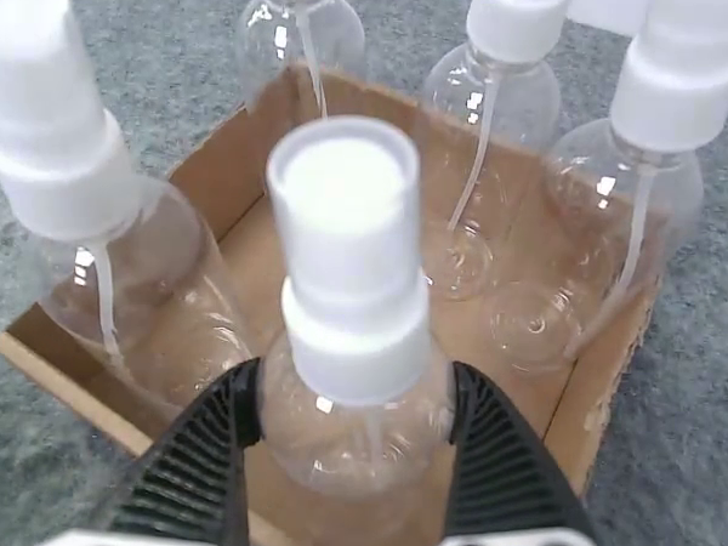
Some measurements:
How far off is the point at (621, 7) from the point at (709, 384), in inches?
Around 9.1 inches.
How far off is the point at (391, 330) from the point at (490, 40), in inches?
Around 3.4 inches.
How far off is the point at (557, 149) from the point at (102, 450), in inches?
Around 7.1 inches.
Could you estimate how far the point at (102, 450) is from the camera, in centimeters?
The depth is 19.4 centimeters.
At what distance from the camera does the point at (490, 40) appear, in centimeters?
13.5 centimeters or so.
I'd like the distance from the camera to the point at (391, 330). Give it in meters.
The point at (391, 330) sits about 0.085 meters away.
